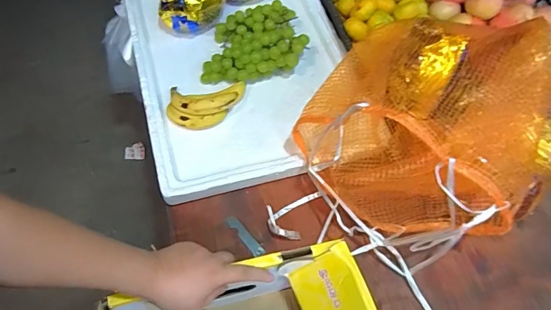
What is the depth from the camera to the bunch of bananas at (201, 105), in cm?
80.6
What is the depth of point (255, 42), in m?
0.84
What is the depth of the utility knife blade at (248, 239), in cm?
72.6
